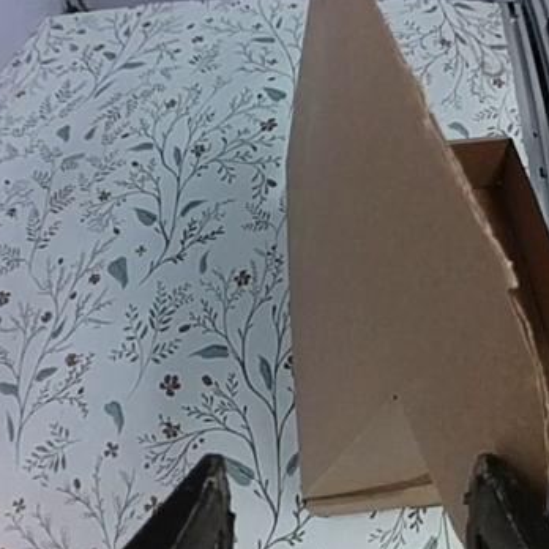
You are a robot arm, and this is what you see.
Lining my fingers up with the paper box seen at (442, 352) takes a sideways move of 2 centimeters right.
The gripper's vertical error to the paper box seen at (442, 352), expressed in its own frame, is 1 centimeter up.
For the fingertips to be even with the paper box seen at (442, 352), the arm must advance 3 centimeters.
